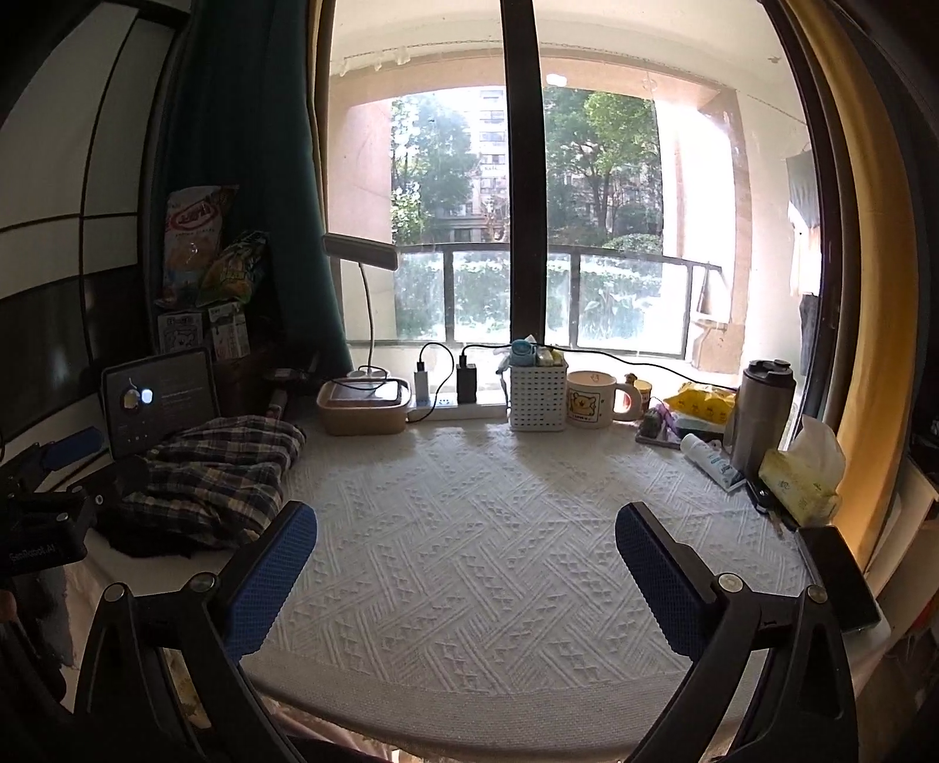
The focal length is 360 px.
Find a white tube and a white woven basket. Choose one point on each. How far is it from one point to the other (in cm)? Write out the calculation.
White tube: at (715, 465), depth ≈ 41.5 cm
White woven basket: at (539, 388), depth ≈ 57.7 cm
Difference in the image plane ≈ 25.8 cm
Depth difference = 57.7 - 41.5 = 16.2 cm
Straight-line distance = √(difference in the image plane² + depth difference²) = √(25.8² + 16.2²) = 30.5 cm
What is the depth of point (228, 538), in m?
0.307
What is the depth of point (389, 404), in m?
0.592
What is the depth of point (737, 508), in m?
0.349
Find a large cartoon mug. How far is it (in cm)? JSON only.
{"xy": [591, 390], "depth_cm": 57.9}
